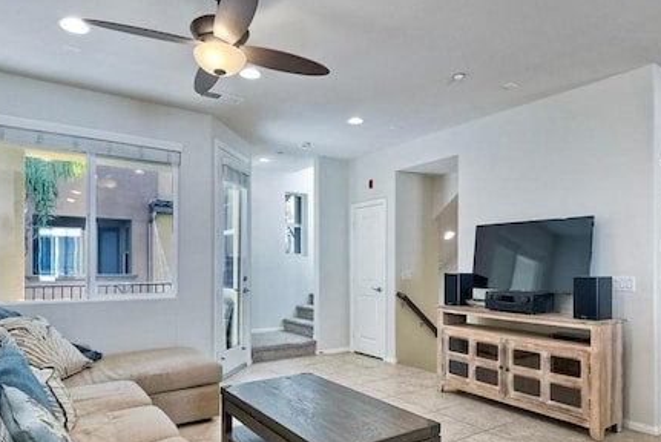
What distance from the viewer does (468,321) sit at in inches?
180

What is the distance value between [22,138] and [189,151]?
4.57 ft

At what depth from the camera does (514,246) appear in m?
4.19

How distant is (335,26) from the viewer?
117 inches

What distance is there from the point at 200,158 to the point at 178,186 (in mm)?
366

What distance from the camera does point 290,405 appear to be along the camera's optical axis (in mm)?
2431

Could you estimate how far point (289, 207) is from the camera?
7.74m

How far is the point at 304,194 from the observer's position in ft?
25.4

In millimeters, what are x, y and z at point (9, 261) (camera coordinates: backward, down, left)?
(-3677, 348, 2679)

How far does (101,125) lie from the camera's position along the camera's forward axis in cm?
410

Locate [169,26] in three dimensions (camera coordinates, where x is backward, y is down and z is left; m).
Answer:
(-2.99, -1.24, 1.04)

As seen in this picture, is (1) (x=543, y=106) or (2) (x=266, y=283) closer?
(1) (x=543, y=106)

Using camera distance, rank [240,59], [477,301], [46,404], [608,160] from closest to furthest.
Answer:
[46,404] < [240,59] < [608,160] < [477,301]

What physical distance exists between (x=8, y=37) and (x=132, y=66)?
0.78m

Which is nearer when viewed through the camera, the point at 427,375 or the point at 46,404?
the point at 46,404

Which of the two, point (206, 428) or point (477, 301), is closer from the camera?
point (206, 428)

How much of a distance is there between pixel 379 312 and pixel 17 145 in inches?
172

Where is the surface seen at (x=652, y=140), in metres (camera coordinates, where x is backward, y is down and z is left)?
(-3.47, -0.60, -2.44)

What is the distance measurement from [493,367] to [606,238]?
1.42 metres

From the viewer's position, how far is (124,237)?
4.24 meters

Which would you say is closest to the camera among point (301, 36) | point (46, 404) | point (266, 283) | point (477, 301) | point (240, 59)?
point (46, 404)

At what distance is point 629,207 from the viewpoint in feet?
11.6

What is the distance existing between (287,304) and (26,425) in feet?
19.2
